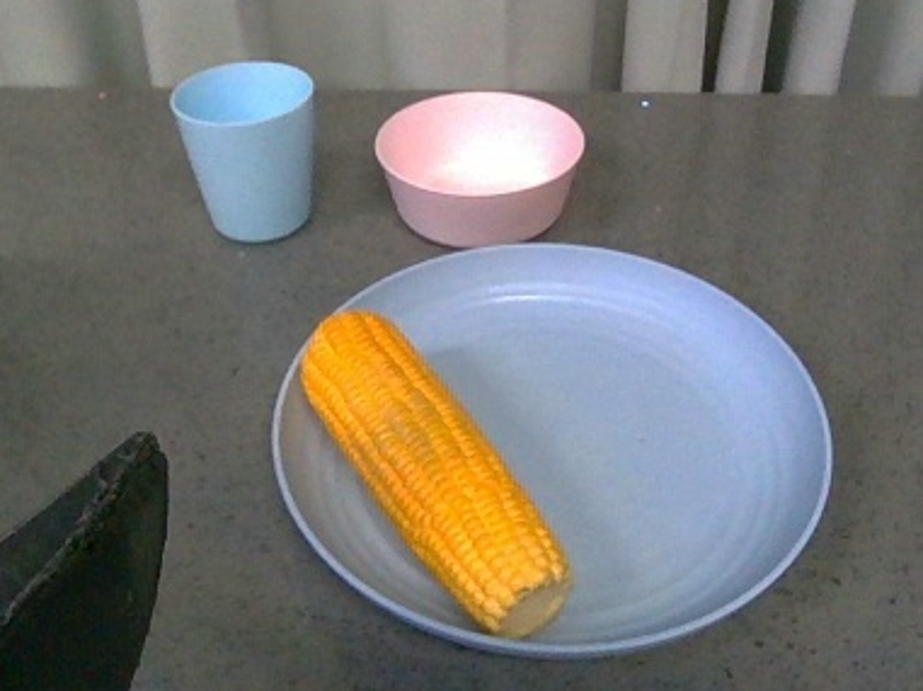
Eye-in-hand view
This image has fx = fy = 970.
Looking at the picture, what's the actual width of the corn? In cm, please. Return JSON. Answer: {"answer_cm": 4.6}
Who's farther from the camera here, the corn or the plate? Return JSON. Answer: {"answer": "plate"}
